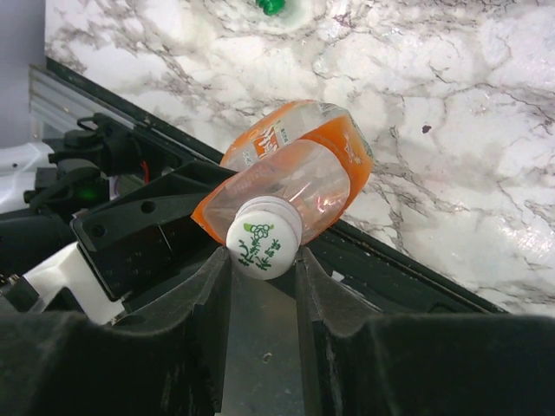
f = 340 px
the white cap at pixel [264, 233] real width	2.8 cm
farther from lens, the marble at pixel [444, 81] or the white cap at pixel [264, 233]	the marble
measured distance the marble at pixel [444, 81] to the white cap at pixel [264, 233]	30.4 cm
